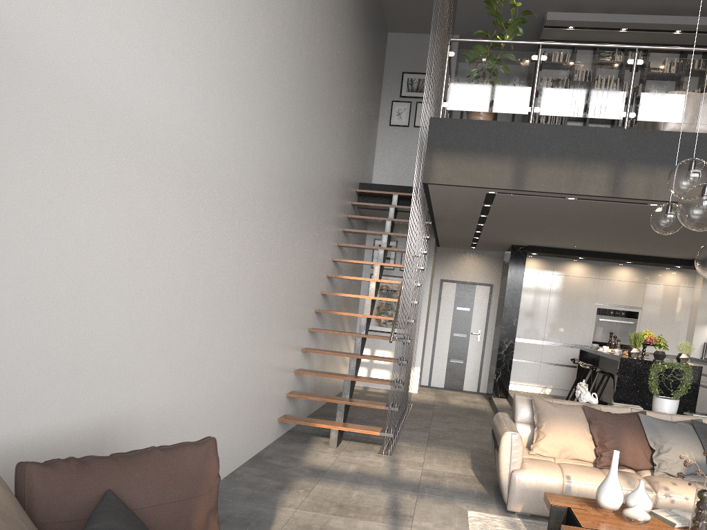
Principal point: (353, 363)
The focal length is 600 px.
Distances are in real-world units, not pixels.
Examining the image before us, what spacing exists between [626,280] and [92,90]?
9.25 metres

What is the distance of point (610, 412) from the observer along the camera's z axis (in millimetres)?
5165

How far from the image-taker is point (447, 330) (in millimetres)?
11479

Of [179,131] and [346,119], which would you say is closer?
[179,131]

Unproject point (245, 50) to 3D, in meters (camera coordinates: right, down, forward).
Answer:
(-0.74, -2.14, 4.12)

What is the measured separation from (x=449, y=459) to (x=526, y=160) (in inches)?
116

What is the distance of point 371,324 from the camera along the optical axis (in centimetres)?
1050

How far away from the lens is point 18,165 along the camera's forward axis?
2.18 m

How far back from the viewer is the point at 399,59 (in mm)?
10063

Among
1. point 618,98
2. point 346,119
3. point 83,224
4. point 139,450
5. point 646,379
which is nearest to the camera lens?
point 139,450

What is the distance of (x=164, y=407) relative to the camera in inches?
140

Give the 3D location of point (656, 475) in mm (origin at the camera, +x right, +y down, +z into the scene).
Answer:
(2351, 869, 4693)

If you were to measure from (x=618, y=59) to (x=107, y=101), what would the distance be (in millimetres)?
4680

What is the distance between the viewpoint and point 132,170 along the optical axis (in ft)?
9.59

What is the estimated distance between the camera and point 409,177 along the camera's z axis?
1020 cm

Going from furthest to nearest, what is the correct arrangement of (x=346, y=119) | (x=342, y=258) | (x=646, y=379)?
1. (x=342, y=258)
2. (x=346, y=119)
3. (x=646, y=379)

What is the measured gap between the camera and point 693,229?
3.08 metres

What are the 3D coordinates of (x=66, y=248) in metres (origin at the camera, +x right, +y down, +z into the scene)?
(-1.19, -0.47, 2.50)

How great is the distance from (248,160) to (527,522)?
334cm

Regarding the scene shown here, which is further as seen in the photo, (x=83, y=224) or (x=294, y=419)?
(x=294, y=419)

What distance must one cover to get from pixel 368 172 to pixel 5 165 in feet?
26.8

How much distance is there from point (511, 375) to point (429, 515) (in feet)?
21.0

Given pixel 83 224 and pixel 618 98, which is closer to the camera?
pixel 83 224
